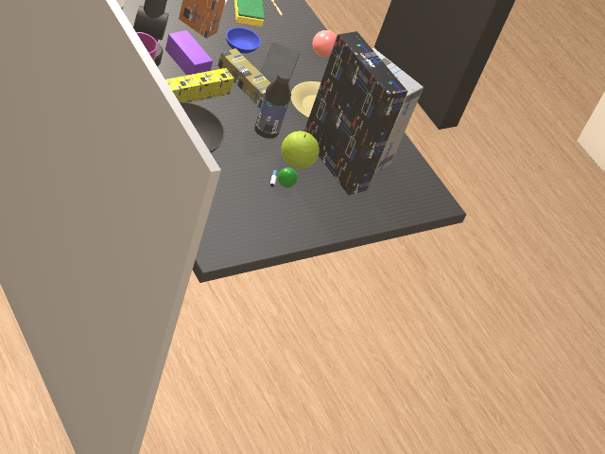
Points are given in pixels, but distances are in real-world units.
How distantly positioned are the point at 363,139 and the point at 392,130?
102 mm

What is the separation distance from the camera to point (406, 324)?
3.677m

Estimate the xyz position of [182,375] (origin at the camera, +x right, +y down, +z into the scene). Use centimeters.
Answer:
(-33.1, 41.3, 332.8)

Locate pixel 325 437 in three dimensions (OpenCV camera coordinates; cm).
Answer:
(6.4, 57.9, 330.9)

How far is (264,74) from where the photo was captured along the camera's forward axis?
110.25 inches

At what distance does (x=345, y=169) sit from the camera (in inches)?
101.76

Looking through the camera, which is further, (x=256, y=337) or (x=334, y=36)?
(x=256, y=337)

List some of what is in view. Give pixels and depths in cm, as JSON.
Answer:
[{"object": "ball", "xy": [287, 177], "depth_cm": 253.4}, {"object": "box", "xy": [354, 112], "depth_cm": 250.8}]

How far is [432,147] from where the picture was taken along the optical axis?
430.9cm

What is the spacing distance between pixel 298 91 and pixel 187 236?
674 millimetres

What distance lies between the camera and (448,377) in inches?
140.69

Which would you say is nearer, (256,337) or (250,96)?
(250,96)

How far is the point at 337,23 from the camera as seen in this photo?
469.0cm

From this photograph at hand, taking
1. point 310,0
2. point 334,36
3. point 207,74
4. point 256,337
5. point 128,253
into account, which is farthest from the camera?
point 310,0

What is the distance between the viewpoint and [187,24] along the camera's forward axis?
2.864 metres

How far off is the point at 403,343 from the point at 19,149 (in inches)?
51.30

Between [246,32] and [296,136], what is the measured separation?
422 millimetres

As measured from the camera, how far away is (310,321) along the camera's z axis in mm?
3588
